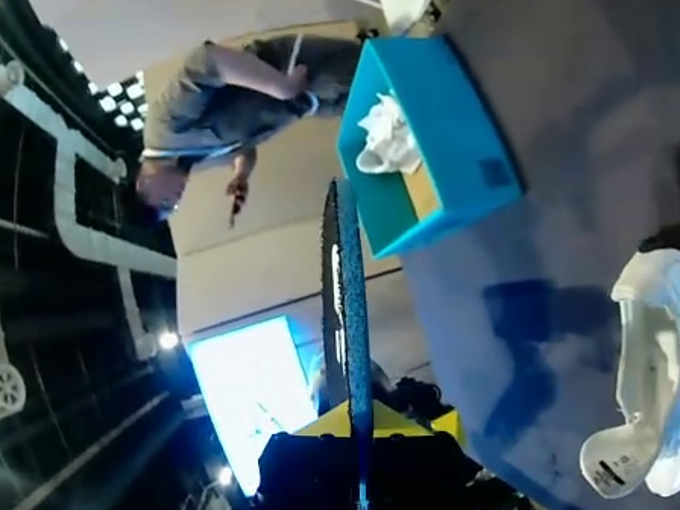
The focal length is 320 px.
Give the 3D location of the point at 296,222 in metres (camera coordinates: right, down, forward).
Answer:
(-0.321, -0.244, 2.352)

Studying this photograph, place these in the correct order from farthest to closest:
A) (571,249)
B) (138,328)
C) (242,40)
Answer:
1. (138,328)
2. (242,40)
3. (571,249)

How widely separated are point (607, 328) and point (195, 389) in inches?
230.51

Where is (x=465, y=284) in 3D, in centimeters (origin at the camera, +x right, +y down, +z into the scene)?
(25.9, 5.9, 62.5)

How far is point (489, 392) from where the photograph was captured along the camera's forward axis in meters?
0.61

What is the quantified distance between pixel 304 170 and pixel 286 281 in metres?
0.89

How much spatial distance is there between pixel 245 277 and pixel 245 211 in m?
0.53

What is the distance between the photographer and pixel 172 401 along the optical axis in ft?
14.67

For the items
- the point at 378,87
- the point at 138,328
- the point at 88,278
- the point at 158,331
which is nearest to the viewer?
the point at 378,87

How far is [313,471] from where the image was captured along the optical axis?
0.07m

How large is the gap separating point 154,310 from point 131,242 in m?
1.23

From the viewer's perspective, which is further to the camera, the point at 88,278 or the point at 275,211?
the point at 88,278

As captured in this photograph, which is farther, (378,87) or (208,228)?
(208,228)

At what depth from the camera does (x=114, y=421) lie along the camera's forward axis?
3.20 m

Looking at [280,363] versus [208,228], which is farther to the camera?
[208,228]

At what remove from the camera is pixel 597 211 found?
0.902 ft

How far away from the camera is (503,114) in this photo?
15.05 inches

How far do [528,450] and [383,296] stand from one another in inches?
61.32

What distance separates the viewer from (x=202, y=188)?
224.1 centimetres

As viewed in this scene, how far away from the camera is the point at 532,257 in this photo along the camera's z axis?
0.41 m

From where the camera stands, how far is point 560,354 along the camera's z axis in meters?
0.38

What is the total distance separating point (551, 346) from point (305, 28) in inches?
106.74

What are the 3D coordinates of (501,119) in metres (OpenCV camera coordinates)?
(0.226, -0.201, 0.388)
